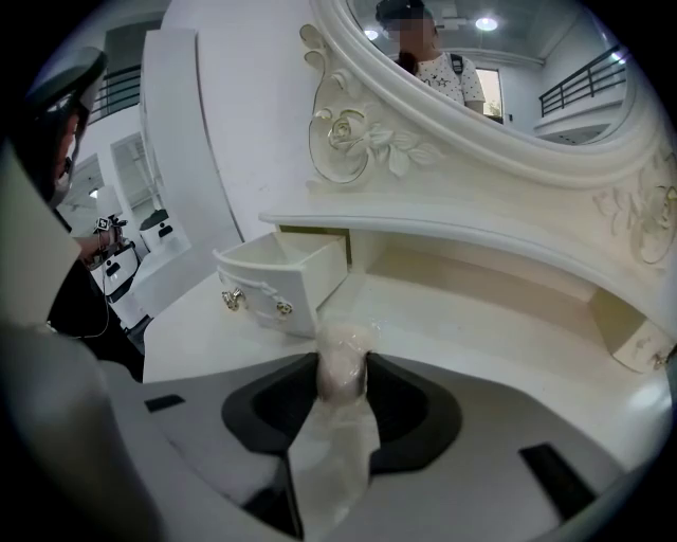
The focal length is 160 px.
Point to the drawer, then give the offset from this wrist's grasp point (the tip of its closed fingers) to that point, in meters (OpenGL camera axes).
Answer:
[282, 274], offset (-0.037, 0.052, -0.008)

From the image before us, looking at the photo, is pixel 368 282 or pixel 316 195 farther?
pixel 316 195

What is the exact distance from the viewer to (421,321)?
15.3cm

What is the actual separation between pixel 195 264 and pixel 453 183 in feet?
3.152

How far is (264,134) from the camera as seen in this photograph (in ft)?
1.065

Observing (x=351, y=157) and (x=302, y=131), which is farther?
(x=302, y=131)

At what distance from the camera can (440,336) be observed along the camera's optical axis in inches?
5.37

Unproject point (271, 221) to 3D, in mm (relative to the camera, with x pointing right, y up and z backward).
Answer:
(-100, 73, -208)

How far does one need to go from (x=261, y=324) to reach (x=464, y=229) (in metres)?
0.215

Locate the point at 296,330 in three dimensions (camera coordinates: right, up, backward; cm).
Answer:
(-4.3, -5.4, -14.4)

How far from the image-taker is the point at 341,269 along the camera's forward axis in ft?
0.659

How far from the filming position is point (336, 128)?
0.187m

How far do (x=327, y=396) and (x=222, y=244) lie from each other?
89.2 centimetres

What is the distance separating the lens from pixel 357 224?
0.149 metres

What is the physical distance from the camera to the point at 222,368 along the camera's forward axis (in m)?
0.128

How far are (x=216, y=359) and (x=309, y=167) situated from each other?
387mm

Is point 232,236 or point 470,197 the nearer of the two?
point 470,197

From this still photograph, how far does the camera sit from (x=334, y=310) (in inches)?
6.82
